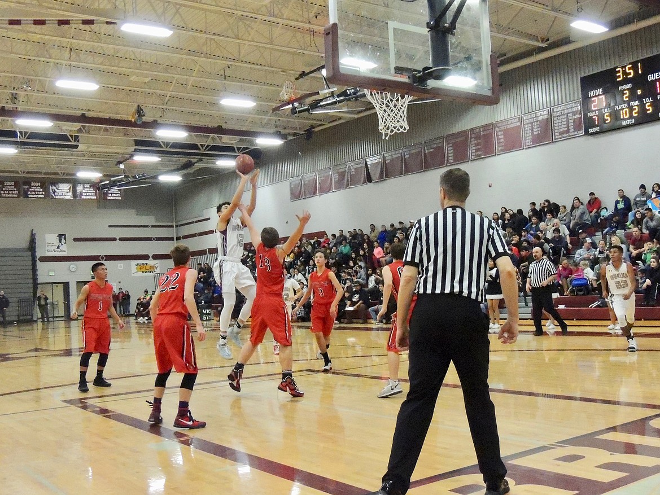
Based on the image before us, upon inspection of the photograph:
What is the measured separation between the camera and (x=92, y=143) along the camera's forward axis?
2665 centimetres

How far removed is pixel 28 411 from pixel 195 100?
17.7 meters

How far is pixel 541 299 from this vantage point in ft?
40.3

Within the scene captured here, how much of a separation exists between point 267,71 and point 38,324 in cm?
1731

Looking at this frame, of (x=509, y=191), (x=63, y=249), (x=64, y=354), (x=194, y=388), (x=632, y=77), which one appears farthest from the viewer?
(x=63, y=249)

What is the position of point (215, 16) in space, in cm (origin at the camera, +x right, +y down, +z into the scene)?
(-298, -606, 1675)

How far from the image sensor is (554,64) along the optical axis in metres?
18.4

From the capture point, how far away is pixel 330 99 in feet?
62.7

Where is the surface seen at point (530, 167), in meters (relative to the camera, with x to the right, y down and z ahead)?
(5.96, -2.38, 19.02)

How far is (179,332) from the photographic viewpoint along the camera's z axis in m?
5.62

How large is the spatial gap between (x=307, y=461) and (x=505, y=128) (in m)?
17.2

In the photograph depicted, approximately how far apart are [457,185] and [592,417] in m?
2.66

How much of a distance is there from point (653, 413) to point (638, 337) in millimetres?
6322

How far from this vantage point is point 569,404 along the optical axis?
560cm

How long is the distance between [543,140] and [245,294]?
41.3 feet

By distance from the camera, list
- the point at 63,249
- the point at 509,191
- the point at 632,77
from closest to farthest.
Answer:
the point at 632,77 → the point at 509,191 → the point at 63,249

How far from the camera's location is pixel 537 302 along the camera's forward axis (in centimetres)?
1224

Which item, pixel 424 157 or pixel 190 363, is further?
pixel 424 157

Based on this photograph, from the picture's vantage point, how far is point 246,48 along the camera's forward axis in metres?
18.7

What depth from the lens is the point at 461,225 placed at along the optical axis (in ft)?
11.0

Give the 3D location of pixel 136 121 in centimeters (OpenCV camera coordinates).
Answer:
(-677, -440, 2237)

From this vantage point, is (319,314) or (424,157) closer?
(319,314)

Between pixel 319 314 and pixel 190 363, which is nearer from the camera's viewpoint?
pixel 190 363
